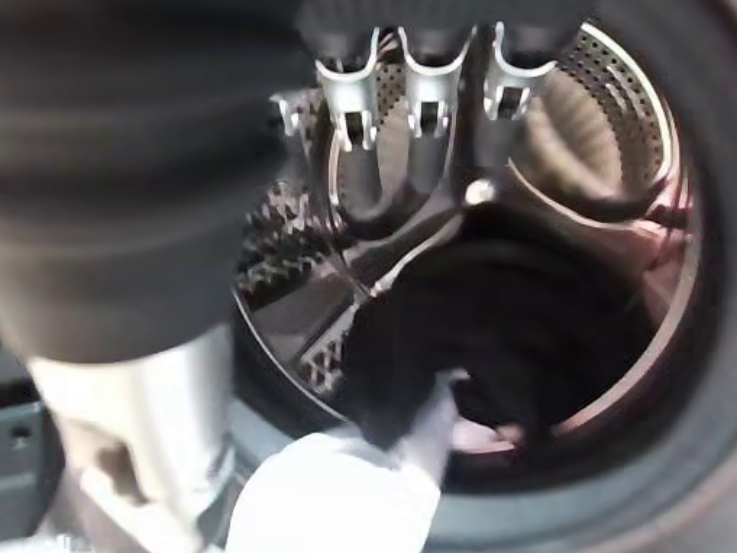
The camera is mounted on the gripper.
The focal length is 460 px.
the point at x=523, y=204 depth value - 0.593m
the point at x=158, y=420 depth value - 0.088m
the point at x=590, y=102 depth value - 0.542m
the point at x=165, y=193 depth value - 0.061m
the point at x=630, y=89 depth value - 0.523m
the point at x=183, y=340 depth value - 0.081m
